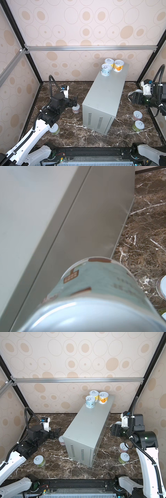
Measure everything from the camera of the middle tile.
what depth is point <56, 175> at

14.7 centimetres

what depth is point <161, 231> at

39.8 centimetres

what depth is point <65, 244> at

16.8 centimetres

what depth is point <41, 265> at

14.1 centimetres

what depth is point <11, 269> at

13.1 centimetres

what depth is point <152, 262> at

38.3 centimetres

